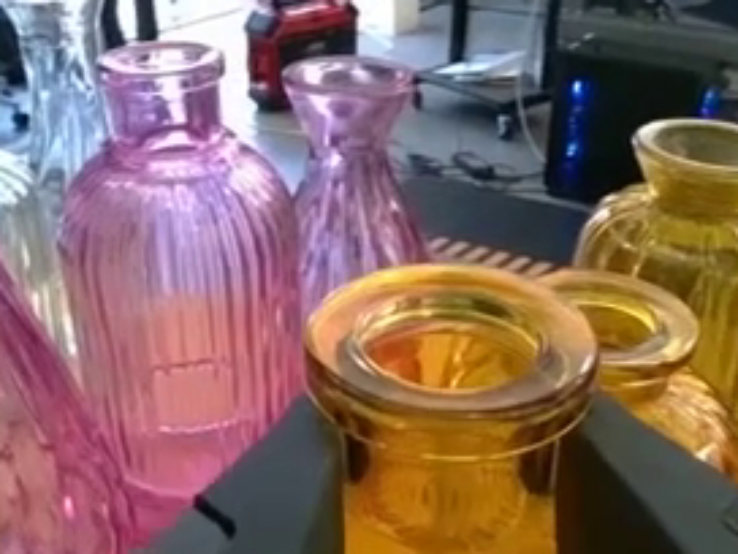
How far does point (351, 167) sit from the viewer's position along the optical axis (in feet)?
0.839

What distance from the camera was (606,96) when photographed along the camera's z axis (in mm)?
2707

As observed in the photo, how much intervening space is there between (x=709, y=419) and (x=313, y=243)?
0.133 meters

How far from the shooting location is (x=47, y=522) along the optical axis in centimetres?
19.1

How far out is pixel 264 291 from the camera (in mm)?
228

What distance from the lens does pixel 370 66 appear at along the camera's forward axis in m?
0.267

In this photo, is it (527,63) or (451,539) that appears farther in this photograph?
(527,63)

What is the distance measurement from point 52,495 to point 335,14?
3.667 metres

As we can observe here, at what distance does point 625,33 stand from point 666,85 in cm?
29.7

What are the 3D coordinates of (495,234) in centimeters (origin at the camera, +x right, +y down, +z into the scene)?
(36.9, -12.3, 258.7)

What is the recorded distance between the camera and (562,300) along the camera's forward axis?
10.4cm

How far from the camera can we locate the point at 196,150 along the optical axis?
0.214 metres

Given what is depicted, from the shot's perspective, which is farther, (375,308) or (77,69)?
(77,69)

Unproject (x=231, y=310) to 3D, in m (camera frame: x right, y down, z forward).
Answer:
(-0.034, 0.009, 0.221)

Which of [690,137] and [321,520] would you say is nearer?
[321,520]

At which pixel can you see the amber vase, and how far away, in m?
(451, 471), 0.090 m

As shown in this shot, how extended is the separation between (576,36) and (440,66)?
911 millimetres

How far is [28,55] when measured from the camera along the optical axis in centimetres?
29.8
